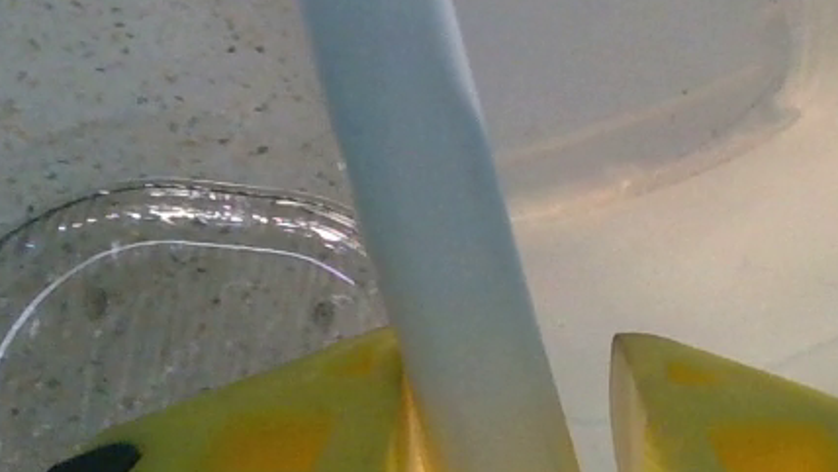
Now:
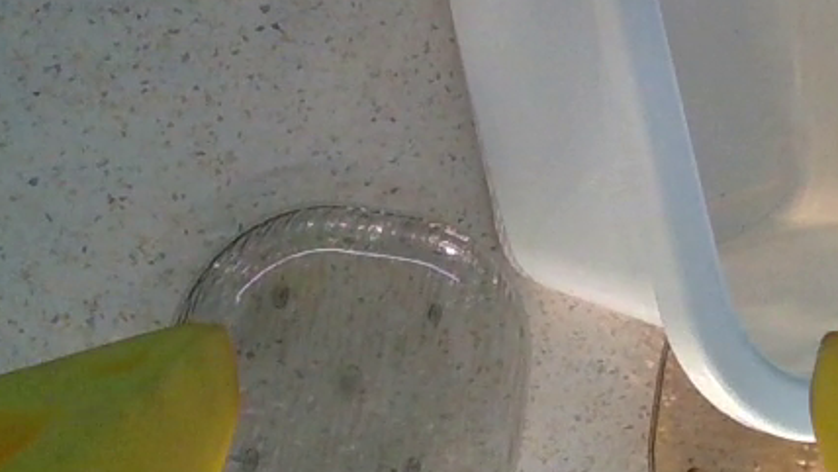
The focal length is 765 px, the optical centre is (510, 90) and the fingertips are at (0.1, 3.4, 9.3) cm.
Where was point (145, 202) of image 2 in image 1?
out of view
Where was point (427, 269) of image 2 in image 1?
[307, 262]
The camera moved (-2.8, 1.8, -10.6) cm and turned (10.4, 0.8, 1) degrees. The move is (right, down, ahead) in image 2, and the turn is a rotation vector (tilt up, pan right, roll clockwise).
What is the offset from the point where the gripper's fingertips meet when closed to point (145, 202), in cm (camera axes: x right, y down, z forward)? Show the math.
Match in image 1: out of view, so can't triangulate
Depth ≈ 29.6 cm
Right of the camera ≈ -14.3 cm
Down from the camera ≈ 4.4 cm
From the fingertips = (right, down, depth) − fingertips = (-14.3, 4.4, 29.6) − (0.1, 3.4, 9.3) = (-14.4, 1.0, 20.3) cm
Would closing now pinch that exact spot? no
